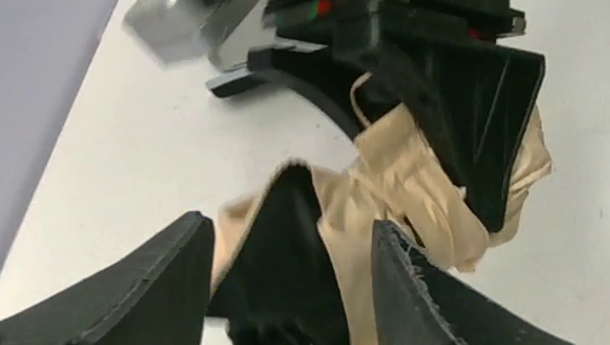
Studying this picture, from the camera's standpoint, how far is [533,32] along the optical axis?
65.6 cm

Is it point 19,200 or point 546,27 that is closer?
point 546,27

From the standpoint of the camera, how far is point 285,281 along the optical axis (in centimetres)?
21.8

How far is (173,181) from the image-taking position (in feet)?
2.332

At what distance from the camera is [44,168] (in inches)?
31.60

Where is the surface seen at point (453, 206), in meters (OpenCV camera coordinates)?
(0.061, 0.014, 0.252)

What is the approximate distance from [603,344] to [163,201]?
46.2 centimetres

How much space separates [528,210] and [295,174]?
0.392 m

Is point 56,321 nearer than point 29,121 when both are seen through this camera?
Yes

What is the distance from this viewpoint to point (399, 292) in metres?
0.095

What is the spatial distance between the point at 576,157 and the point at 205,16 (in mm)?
469

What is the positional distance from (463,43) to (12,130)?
0.670 m

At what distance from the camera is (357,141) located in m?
0.250

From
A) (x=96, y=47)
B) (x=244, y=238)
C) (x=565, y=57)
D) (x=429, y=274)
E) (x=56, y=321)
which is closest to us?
(x=56, y=321)

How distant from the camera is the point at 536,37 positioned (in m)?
0.651

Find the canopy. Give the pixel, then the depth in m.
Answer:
(422, 201), 0.247 m

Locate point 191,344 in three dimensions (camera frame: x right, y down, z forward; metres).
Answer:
(-0.022, 0.033, 0.121)

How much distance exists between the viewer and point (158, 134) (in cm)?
75.7
